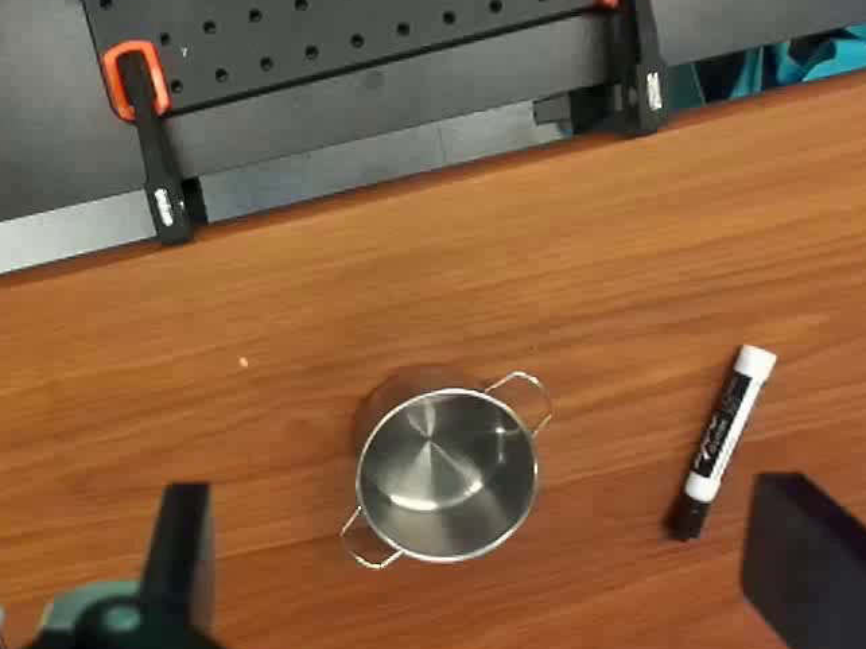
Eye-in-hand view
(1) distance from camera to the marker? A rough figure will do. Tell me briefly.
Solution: 582 mm, roughly.
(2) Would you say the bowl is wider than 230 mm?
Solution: no
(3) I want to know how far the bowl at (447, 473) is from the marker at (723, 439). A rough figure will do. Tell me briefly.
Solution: It comes to 164 mm.
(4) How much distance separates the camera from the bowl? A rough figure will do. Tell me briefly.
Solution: Depth: 578 mm.
